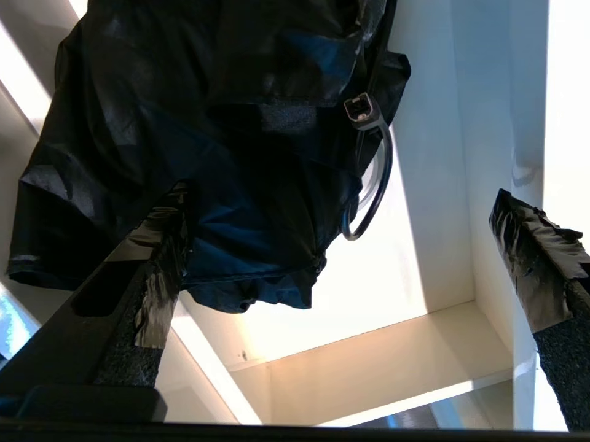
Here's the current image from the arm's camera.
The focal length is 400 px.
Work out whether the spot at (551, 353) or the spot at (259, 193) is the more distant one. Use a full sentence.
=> Between the spot at (551, 353) and the spot at (259, 193), the one lying at greater depth is the spot at (259, 193).
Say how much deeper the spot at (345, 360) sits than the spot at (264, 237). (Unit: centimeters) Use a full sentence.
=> From the camera, the spot at (345, 360) is more distant than the spot at (264, 237) by 16.3 cm.
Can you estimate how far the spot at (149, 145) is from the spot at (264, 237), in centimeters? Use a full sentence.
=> Going straight from the spot at (264, 237) to the spot at (149, 145) covers 5.2 cm.
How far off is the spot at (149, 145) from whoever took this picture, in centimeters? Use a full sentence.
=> By my estimate, the spot at (149, 145) is 14.1 cm from the camera.
